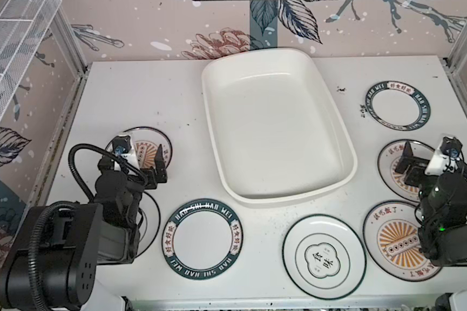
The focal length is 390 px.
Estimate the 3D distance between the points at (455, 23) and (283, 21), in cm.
51.3
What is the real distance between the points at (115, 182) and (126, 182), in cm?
2.0
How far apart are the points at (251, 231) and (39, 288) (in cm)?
51.9
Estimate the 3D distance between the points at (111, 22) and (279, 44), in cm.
50.8
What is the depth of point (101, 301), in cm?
57.9
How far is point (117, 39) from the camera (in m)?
1.211
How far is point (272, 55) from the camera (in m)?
1.141
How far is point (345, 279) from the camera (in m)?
0.822
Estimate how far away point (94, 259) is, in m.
0.509
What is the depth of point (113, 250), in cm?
63.9
